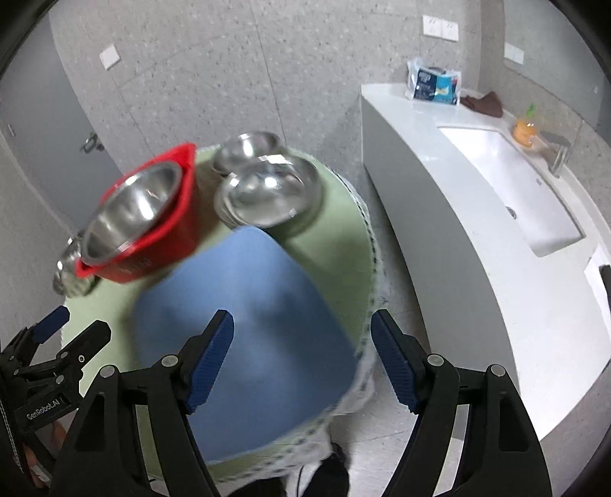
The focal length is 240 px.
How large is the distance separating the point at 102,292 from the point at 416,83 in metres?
1.044

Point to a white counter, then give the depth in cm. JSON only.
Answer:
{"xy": [439, 229], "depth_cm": 43.8}

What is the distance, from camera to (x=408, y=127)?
1.747 feet

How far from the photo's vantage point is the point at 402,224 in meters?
0.680

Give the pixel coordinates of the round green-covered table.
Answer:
(336,237)

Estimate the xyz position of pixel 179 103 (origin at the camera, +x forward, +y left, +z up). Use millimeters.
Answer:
(678, 459, 557)

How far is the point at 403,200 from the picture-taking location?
0.628 m

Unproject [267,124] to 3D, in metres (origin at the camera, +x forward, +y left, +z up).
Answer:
(0.820, 0.129, 0.492)

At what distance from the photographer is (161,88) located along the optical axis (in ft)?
1.974

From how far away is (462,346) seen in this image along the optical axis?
1.212ft

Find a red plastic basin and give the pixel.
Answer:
[160,237]

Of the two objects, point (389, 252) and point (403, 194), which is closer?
point (403, 194)

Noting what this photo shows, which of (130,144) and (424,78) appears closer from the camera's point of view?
(424,78)

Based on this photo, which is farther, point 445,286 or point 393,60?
point 393,60

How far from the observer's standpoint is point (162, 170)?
38.8 cm

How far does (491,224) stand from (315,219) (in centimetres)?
33.2

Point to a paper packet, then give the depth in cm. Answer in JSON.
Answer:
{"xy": [435, 84], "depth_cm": 53.5}

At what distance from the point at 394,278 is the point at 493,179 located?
2.629 ft

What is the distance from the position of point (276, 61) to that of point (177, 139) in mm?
512

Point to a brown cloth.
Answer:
(483,103)

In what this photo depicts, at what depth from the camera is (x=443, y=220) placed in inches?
16.32

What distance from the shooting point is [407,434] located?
75.4 centimetres

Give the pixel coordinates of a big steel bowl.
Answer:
[130,210]
